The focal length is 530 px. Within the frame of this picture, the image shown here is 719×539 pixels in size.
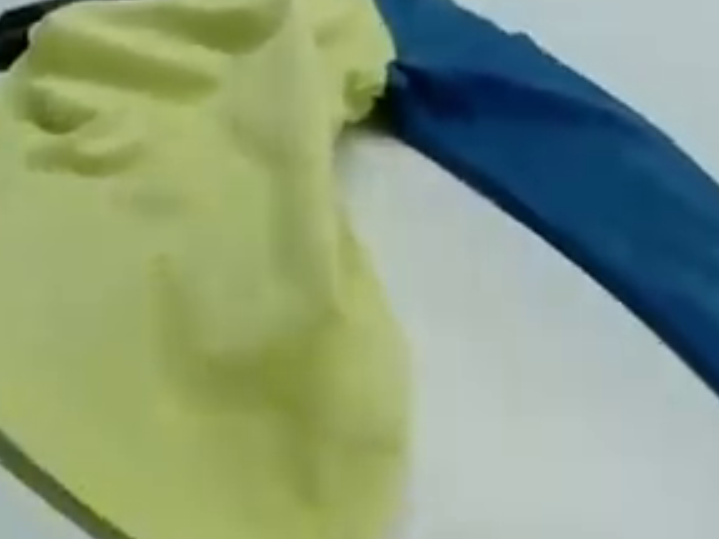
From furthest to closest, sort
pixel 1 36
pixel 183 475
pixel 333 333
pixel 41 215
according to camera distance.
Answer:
1. pixel 1 36
2. pixel 41 215
3. pixel 333 333
4. pixel 183 475

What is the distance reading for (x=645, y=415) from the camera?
149 millimetres

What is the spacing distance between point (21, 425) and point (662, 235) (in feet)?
0.828

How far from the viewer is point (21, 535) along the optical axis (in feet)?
0.395

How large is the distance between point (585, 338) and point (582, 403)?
2.5cm

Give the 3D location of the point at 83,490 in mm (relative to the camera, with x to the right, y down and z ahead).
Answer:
(-80, 62, 129)

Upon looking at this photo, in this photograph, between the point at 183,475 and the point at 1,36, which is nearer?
the point at 183,475

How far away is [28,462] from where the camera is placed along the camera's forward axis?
0.136 meters

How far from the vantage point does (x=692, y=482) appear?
134 millimetres

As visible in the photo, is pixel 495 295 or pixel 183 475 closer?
pixel 183 475

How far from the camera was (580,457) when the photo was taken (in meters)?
0.140

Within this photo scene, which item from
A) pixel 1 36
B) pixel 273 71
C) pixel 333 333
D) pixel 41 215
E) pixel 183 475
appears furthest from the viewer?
pixel 1 36

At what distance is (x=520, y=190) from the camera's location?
209 mm

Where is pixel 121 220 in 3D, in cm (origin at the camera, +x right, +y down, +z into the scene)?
(-9.4, -2.2, 19.7)

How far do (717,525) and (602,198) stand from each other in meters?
0.138

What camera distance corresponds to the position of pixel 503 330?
0.169 m

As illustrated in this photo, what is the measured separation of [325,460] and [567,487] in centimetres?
7.1

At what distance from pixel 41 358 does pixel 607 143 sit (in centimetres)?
25.9

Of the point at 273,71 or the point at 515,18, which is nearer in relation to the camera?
the point at 273,71

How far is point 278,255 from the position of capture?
17.3 centimetres

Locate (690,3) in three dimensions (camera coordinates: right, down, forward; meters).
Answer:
(0.339, -0.288, 0.420)

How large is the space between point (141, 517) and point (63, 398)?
0.172ft

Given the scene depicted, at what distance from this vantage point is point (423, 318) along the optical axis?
0.171m
